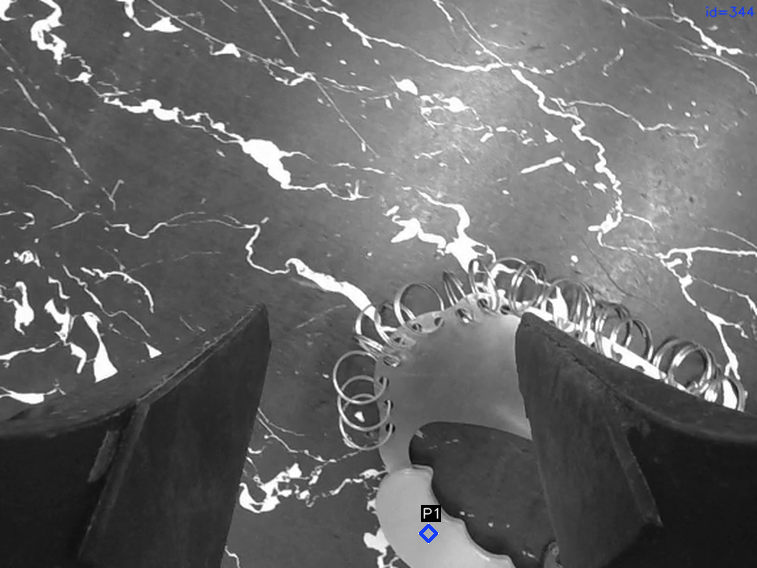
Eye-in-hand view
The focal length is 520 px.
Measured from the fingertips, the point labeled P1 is 11.2 cm away.
